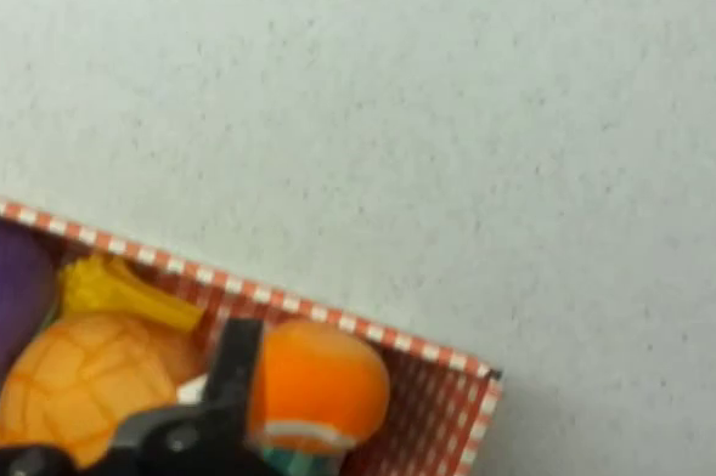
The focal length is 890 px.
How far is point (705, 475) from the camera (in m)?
0.429
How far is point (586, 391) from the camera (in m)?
0.422
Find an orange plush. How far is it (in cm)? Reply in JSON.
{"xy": [319, 385], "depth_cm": 28.4}
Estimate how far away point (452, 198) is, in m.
0.408
